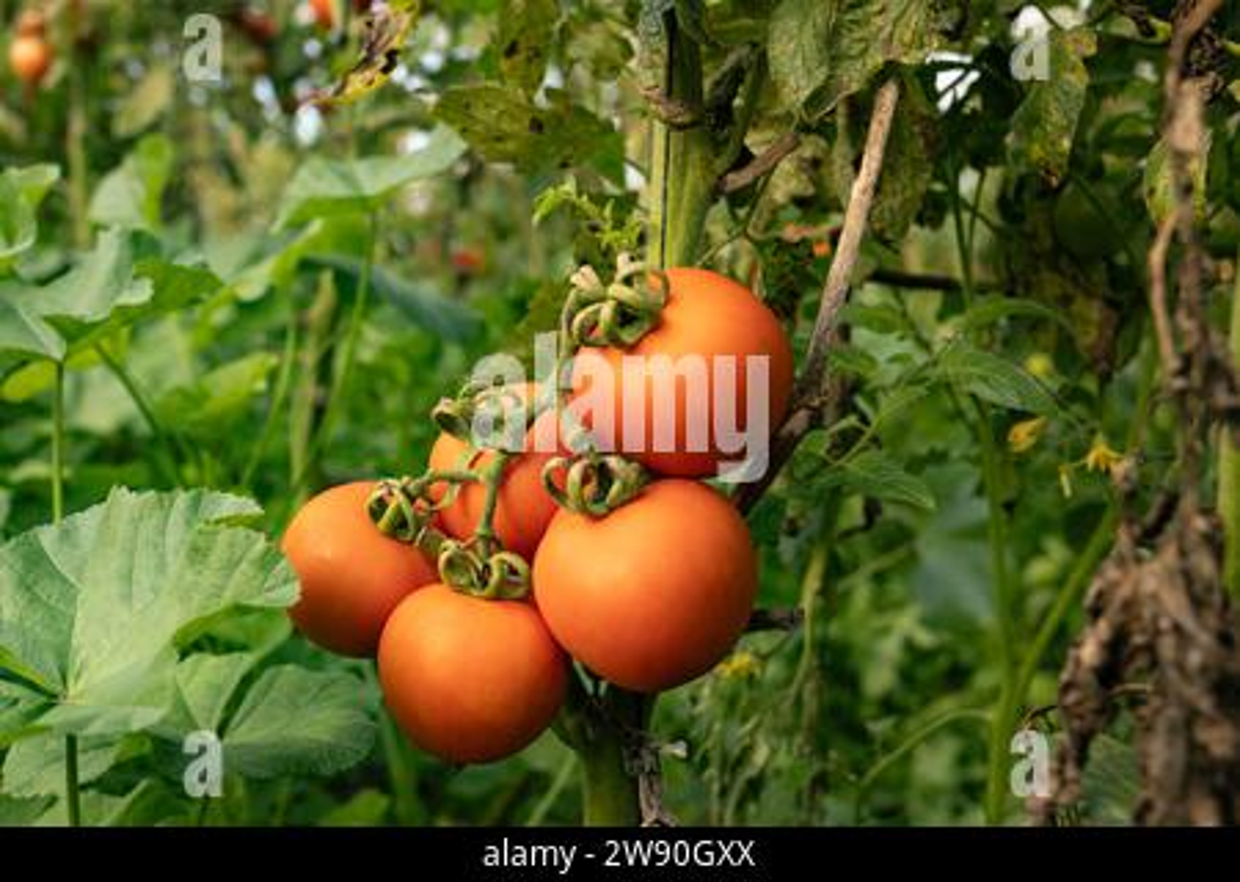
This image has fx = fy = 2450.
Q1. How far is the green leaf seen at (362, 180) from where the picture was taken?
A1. 123.9 cm

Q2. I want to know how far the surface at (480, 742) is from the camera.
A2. 79.1 cm

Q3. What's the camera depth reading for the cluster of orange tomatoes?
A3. 75.8 cm

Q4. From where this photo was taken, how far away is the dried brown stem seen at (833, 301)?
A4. 81.1 cm

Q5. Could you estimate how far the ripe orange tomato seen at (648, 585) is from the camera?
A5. 74.9 cm

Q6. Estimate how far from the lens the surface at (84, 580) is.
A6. 85.3 cm

